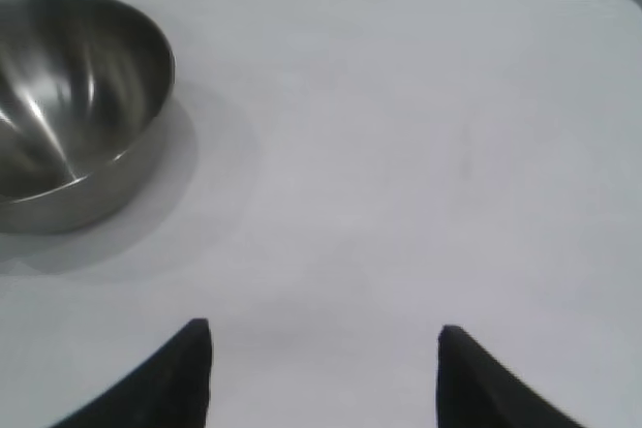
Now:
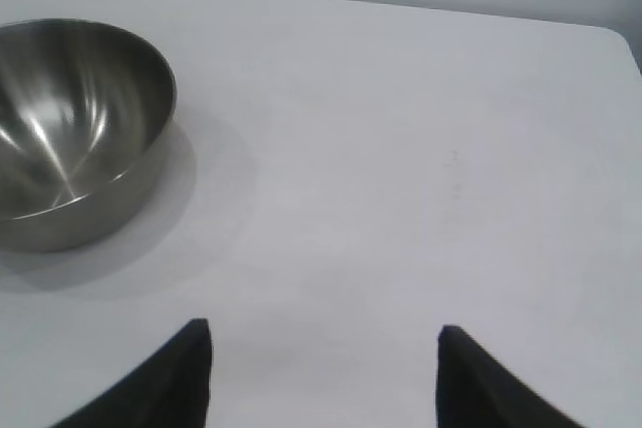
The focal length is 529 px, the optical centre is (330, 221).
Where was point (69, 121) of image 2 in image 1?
[66, 99]
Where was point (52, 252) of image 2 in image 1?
[53, 234]
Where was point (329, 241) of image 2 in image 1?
[334, 220]
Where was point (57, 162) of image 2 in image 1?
[55, 143]
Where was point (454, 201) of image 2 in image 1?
[461, 177]
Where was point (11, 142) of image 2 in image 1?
[8, 121]
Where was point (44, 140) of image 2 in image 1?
[42, 119]
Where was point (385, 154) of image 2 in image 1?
[390, 130]
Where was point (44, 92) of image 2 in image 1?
[40, 69]
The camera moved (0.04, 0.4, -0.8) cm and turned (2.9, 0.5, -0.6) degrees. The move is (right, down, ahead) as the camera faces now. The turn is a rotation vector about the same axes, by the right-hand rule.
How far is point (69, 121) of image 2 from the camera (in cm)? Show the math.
Same point in image 1: (66, 99)
Lens distortion: small
Corrected for the turn = (66, 99) rotated by (-2.9, -0.5, 0.6) degrees = (64, 124)
Disparity in x = 64 − 69 = -5 px, too small to triangulate
Depth ≈ 46.4 cm
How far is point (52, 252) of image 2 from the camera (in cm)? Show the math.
Same point in image 1: (53, 234)
Lens distortion: small
Corrected for the turn = (53, 234) rotated by (-2.9, -0.5, 0.6) degrees = (46, 258)
Disparity in x = 46 − 52 = -6 px, too small to triangulate
Depth ≈ 39.6 cm
